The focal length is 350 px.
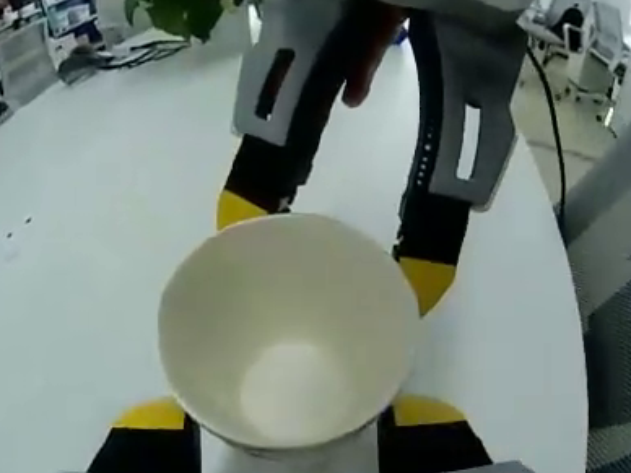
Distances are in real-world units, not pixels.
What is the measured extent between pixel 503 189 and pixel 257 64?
1.018ft

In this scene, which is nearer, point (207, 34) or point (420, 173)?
point (420, 173)

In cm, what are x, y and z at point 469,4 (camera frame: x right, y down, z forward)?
(4.4, -6.3, 7.2)

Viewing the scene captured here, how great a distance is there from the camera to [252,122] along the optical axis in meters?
0.119

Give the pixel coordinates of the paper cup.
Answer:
(287, 332)

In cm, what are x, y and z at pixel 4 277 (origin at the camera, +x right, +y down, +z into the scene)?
(-34.7, 4.6, 26.7)

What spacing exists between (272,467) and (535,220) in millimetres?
317

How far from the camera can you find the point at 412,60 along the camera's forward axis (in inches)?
23.40

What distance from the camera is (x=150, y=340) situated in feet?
0.746

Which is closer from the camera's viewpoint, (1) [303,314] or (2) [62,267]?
(1) [303,314]

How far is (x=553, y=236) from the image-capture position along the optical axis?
28.2 cm

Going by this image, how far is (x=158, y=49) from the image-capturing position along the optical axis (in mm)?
783

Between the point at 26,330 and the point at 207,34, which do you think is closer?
the point at 26,330

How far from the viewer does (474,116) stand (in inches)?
17.21

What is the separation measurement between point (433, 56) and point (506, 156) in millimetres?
41

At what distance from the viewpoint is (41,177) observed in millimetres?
395

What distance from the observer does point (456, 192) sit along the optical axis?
109 mm

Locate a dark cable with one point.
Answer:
(553,117)

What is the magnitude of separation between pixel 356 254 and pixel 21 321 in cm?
32.2
